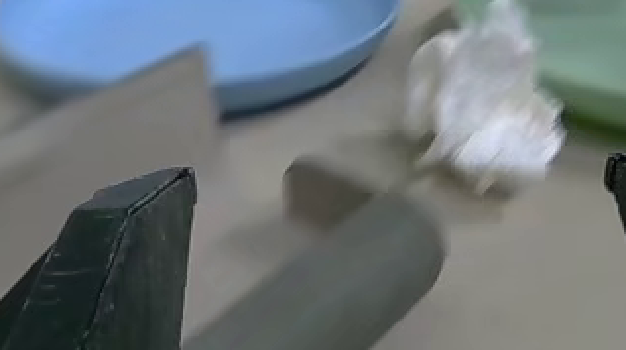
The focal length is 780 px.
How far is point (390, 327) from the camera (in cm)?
20.8
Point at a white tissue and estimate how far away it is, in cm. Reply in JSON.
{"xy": [475, 97], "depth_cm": 28.1}
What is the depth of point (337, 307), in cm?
19.2
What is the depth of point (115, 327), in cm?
6.9
